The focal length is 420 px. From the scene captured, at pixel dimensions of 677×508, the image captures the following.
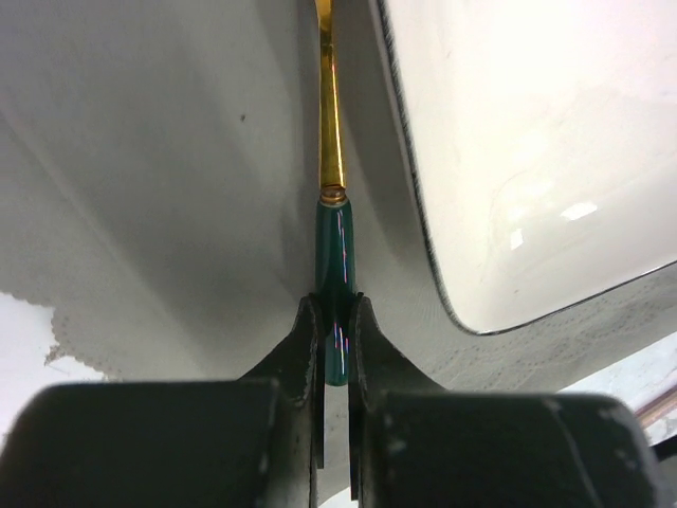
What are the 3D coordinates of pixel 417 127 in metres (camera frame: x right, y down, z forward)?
(0.017, -0.030, 0.098)

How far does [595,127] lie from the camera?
0.13m

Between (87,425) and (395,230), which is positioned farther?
(395,230)

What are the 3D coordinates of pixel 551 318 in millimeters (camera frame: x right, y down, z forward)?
(97, 29, 194)

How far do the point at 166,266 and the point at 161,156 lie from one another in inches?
1.41

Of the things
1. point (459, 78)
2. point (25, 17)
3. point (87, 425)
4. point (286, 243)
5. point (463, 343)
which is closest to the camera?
point (87, 425)

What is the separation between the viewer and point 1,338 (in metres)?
0.13

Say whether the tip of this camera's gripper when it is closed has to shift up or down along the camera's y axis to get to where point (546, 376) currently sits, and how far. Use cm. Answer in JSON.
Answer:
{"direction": "down", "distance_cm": 4.5}

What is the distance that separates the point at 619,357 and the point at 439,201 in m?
0.18

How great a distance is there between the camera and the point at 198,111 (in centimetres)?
10.7

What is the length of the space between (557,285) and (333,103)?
0.10m

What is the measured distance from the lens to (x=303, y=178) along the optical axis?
125 mm

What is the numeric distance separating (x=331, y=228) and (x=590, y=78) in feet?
0.29

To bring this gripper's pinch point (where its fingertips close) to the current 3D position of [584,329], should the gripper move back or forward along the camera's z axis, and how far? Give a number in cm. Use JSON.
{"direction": "forward", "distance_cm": 5.7}

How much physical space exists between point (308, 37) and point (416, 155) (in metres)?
0.04

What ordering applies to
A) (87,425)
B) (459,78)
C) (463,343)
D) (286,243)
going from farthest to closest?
1. (463,343)
2. (286,243)
3. (459,78)
4. (87,425)

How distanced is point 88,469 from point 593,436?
39 mm

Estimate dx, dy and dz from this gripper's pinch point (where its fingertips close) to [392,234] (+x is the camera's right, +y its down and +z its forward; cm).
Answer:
(1.8, -2.6, -0.5)

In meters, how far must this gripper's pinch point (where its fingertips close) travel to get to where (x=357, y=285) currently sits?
0.01

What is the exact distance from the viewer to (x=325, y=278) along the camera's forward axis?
0.435ft

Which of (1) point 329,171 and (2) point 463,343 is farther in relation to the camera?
(2) point 463,343

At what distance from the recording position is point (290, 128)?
116 millimetres

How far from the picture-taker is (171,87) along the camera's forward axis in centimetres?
10.3

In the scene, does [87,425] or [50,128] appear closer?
[87,425]

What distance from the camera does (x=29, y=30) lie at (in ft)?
0.30

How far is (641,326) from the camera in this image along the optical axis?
215 millimetres

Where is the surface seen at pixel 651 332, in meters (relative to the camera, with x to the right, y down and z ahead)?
(0.164, 0.041, 0.219)
